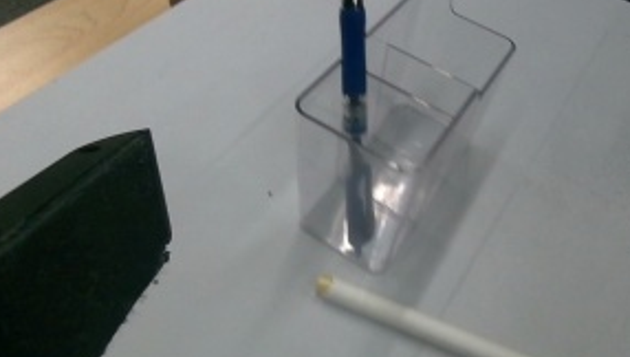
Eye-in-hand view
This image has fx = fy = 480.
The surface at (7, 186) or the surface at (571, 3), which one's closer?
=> The surface at (7, 186)
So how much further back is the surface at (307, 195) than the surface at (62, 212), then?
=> 0.185 m
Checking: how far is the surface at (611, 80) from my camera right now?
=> 0.370 m
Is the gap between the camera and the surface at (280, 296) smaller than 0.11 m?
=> No
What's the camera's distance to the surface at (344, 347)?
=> 0.246 m
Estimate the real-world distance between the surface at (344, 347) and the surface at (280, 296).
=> 0.044 m
